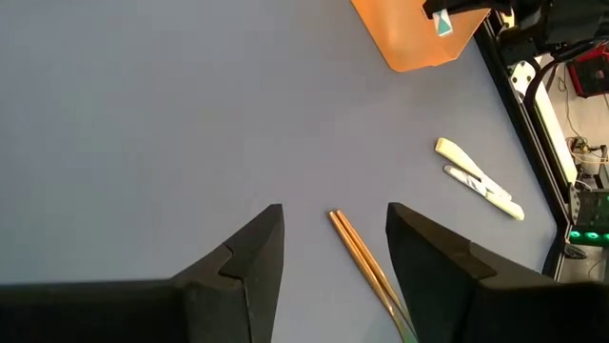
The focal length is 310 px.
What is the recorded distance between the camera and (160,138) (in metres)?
0.209

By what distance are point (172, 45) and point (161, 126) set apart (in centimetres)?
6.0

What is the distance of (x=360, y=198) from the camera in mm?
308

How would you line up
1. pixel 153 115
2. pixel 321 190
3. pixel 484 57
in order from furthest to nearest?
pixel 484 57
pixel 321 190
pixel 153 115

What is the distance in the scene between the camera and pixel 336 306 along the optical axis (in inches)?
10.99

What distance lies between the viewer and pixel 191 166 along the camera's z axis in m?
0.219

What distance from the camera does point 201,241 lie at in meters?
0.218

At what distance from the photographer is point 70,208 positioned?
0.178 m

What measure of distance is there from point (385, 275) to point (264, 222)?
267 millimetres

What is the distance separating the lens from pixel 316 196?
0.278m

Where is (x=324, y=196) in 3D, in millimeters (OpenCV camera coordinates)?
(20, 24, 284)

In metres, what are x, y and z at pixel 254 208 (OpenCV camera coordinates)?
(-0.038, 0.030, 0.243)

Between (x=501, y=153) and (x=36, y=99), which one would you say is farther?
(x=501, y=153)

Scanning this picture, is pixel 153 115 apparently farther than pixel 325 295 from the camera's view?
No

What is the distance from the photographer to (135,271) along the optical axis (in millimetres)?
193

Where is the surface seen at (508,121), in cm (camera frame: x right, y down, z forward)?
(35.1, -8.4, 51.8)

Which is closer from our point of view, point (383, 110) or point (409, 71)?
point (383, 110)

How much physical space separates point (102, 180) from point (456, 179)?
0.399 m

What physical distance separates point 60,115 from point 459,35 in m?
0.370

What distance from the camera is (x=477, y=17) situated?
13.50 inches

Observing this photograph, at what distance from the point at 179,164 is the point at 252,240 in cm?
15.8

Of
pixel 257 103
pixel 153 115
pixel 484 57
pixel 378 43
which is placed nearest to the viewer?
pixel 153 115

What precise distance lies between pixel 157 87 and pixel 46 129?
6.8 centimetres
